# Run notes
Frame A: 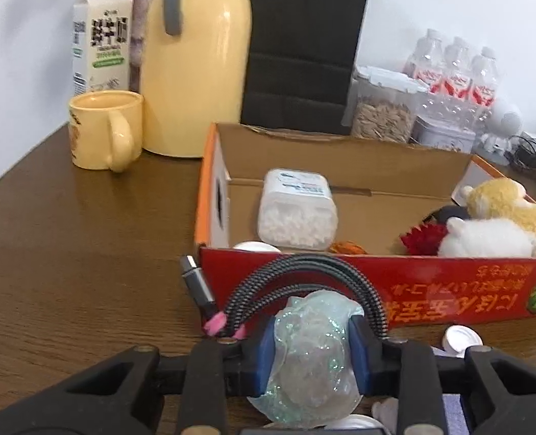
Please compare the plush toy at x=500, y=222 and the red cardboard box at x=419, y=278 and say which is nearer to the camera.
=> red cardboard box
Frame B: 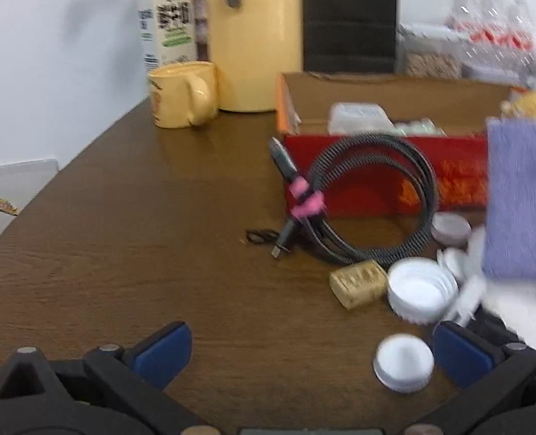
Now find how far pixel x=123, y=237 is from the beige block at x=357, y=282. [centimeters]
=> 18.9
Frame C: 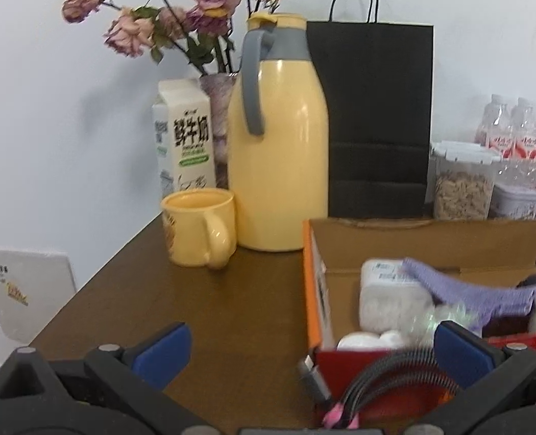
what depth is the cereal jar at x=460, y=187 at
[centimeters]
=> 56.8
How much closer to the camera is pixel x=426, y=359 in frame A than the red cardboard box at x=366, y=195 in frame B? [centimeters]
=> 19.3
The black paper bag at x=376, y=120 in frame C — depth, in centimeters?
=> 58.0
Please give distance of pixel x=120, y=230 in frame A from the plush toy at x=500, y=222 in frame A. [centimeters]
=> 33.0
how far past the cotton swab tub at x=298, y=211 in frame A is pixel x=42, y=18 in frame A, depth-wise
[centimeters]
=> 26.7
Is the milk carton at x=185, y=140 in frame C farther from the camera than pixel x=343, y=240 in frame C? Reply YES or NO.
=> YES.
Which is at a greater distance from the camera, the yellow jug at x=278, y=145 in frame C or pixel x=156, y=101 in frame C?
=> pixel x=156, y=101 in frame C
